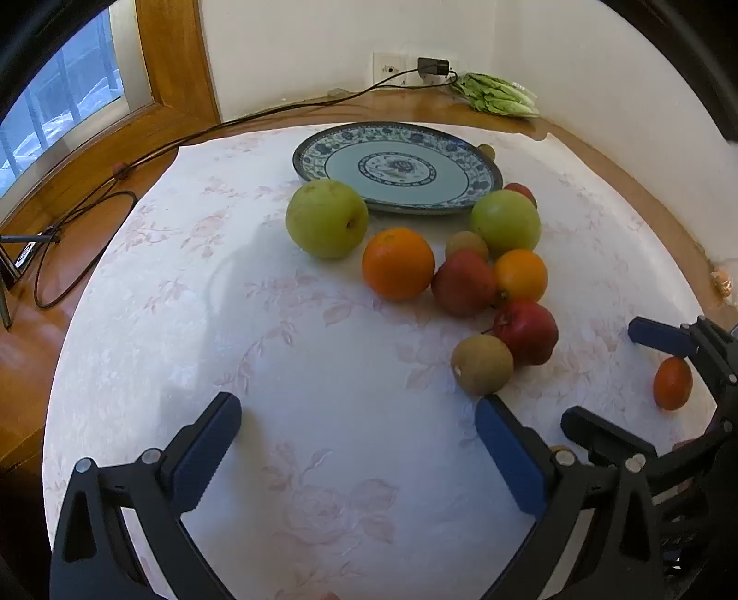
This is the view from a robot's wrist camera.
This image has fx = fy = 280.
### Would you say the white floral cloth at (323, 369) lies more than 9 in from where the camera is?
No.

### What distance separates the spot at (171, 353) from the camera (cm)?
Depth: 12.6 cm.

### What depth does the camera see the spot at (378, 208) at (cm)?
Roughly 16.4 cm.

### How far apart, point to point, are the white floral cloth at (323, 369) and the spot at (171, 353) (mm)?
It's about 84 mm.

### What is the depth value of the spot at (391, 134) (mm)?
The spot at (391, 134) sits about 254 mm away.

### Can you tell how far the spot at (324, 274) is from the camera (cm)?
Approximately 15.4 cm.

